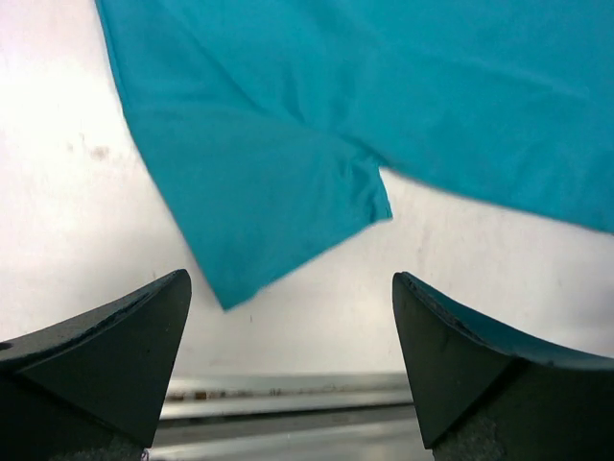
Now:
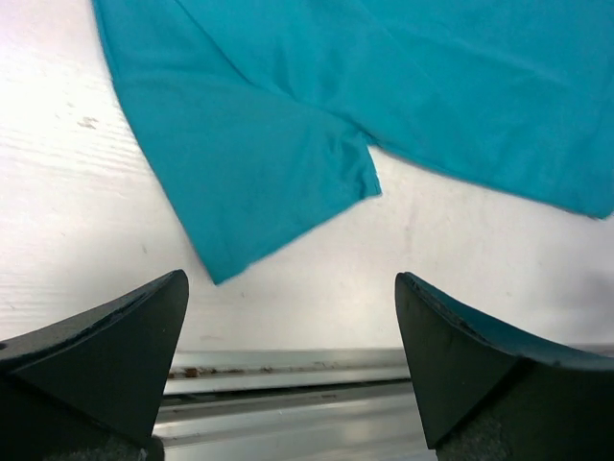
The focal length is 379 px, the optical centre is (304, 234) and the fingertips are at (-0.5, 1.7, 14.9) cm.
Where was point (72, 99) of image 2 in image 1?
[84, 130]
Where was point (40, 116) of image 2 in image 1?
[54, 147]
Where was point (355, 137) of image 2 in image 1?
[366, 161]
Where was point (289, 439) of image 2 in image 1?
out of view
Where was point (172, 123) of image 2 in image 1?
[181, 151]
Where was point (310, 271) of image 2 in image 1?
[320, 295]
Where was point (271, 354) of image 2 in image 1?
[280, 378]
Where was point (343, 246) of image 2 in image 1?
[354, 269]
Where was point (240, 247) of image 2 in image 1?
[248, 272]
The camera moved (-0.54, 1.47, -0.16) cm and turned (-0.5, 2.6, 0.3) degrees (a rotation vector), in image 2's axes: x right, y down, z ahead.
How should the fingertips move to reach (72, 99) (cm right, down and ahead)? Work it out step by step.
Same point in image 1: (84, 130)
Lens distortion: small
Corrected for the turn = (84, 130) rotated by (0.5, -2.6, -0.3) degrees = (59, 125)
Disparity in y = 125 − 99 = 26 px
Pixels from centre = 125 − 234 = -109 px
Depth = (focal length × move down − pixels from centre × move ahead) ÷ disparity = (379 × 1.47 − (-109) × (-0.16)) ÷ 26 = (557.13 − 17.44) ÷ 26 = 539.69 ÷ 26 = 20.8 cm
Right of the camera ≈ -13.0 cm
Down from the camera ≈ -7.5 cm
Offset = (right, down, depth) − fingertips = (-13.0, -7.5, 20.8) − (-0.5, 1.7, 14.9) = (-12.5, -9.2, 5.9) cm
Between the fingers? no
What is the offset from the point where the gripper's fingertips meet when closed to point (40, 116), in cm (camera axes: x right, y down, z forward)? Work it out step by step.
Same point in image 1: (54, 147)
Lens distortion: small
Corrected for the turn = (54, 147) rotated by (0.5, -2.6, -0.3) degrees = (27, 142)
Disparity in y = 142 − 116 = 26 px
Pixels from centre = 142 − 234 = -92 px
Depth = (focal length × move down − pixels from centre × move ahead) ÷ disparity = (379 × 1.47 − (-92) × (-0.16)) ÷ 26 = (557.13 − 14.72) ÷ 26 = 542.41 ÷ 26 = 20.9 cm
Right of the camera ≈ -14.8 cm
Down from the camera ≈ -6.6 cm
Offset = (right, down, depth) − fingertips = (-14.8, -6.6, 20.9) − (-0.5, 1.7, 14.9) = (-14.3, -8.3, 6.0) cm
Between the fingers? no
